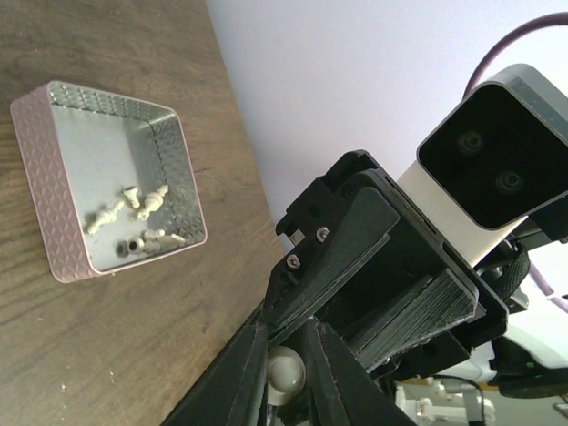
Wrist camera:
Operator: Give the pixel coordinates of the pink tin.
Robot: column 36, row 166
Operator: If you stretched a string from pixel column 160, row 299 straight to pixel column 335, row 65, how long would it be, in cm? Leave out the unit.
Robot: 53.4
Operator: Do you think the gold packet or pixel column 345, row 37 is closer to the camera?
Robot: No gold packet visible.
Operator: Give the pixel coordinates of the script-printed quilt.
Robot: No script-printed quilt in view.
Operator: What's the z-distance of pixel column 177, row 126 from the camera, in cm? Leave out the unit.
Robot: 44.8
